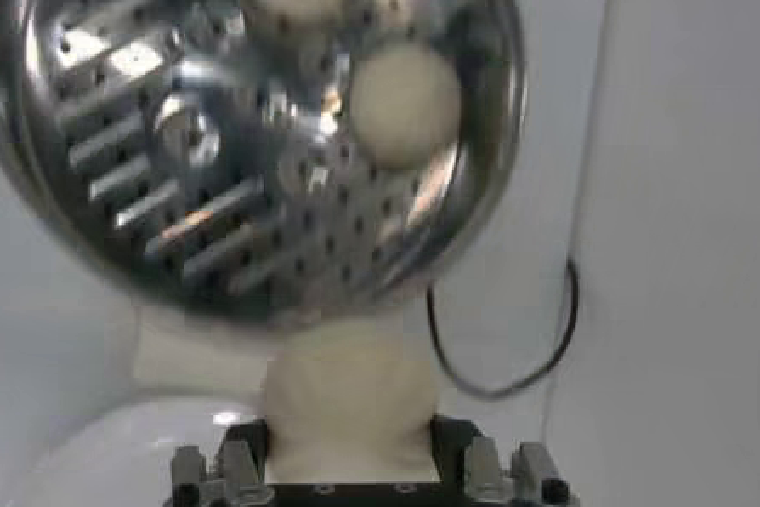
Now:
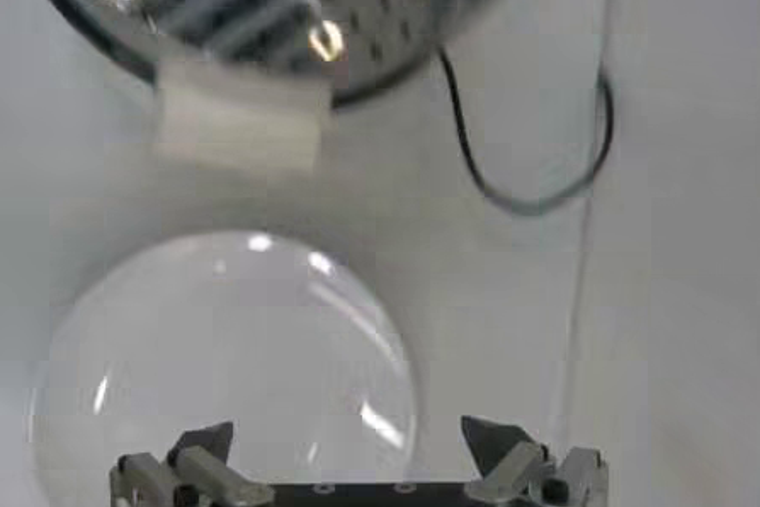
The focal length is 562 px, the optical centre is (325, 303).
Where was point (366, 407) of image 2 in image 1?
out of view
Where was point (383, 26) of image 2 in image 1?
[358, 254]
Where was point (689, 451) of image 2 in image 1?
out of view
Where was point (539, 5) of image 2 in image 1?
[516, 199]
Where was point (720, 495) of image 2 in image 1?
out of view
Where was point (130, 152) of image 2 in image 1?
[118, 312]
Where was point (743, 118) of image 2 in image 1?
[703, 311]
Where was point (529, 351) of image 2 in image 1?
out of view
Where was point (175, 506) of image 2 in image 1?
on the gripper
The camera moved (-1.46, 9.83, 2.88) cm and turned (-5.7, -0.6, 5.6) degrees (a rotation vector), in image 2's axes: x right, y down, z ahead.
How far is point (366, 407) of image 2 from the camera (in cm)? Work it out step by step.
Same point in image 1: out of view, so can't triangulate
Depth ≈ 49.9 cm
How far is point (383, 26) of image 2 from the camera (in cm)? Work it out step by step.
Same point in image 1: (358, 254)
Lens distortion: small
Without the rotation = (358, 254) rotated by (5.7, 0.6, -5.6) degrees = (357, 194)
Disparity in y = 194 - 26 = 168 px
Pixels from centre = 194 - 303 = -109 px
Depth = (focal length * move down - pixels from centre * move ahead) / disparity = (562 * 9.83 - (-109) * 2.88) / 168 = (5524.46 - (-313.92)) / 168 = 5838.38 / 168 = 34.8 cm
